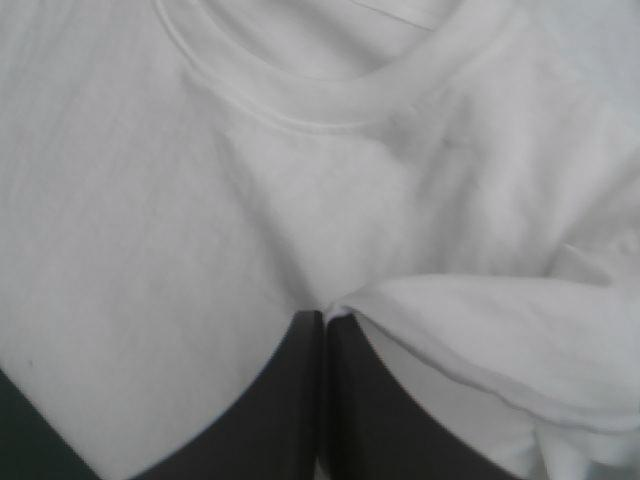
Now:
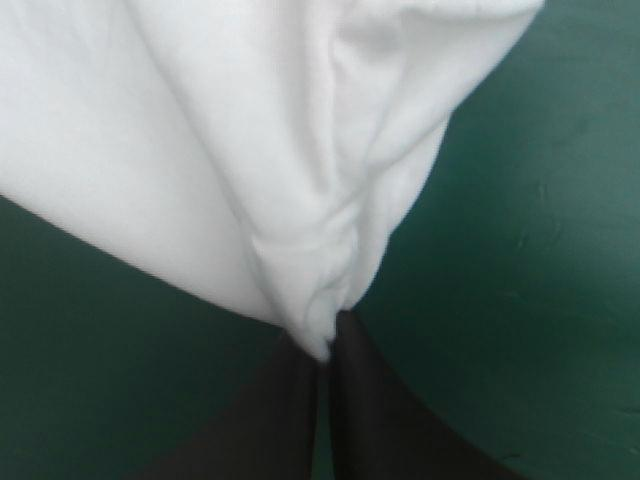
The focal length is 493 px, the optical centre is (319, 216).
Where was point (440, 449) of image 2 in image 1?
on the gripper
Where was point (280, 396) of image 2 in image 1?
on the gripper
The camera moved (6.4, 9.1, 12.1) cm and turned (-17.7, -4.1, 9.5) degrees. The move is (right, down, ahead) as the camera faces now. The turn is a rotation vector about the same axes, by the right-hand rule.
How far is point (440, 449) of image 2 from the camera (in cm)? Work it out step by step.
Match in image 1: it moves with the camera, so can't triangulate
Estimated depth ≈ 6.6 cm
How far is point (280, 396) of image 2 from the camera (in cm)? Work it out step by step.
Match in image 1: it moves with the camera, so can't triangulate
Estimated depth ≈ 8.1 cm
